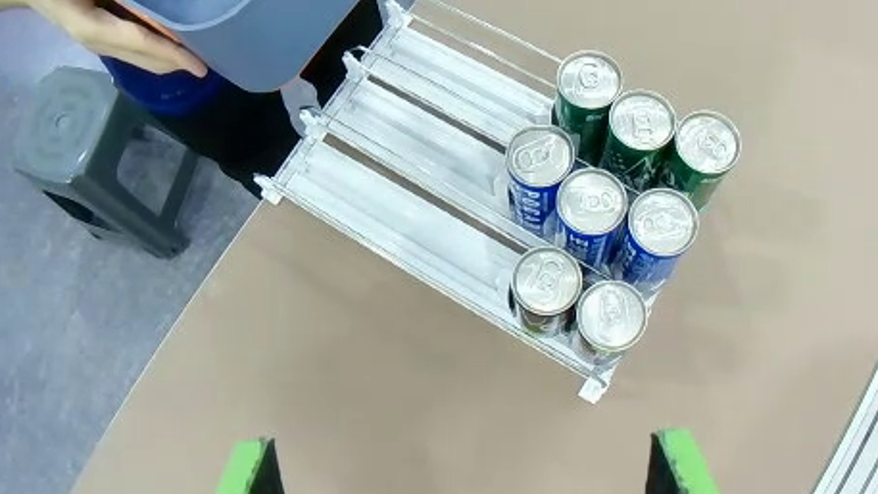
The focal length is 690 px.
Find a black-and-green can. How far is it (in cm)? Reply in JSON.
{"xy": [588, 74], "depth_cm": 52.6}
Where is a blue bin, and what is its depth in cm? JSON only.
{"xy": [277, 4], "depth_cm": 37.5}
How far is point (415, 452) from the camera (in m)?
0.595
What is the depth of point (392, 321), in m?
0.631
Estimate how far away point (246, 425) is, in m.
0.616
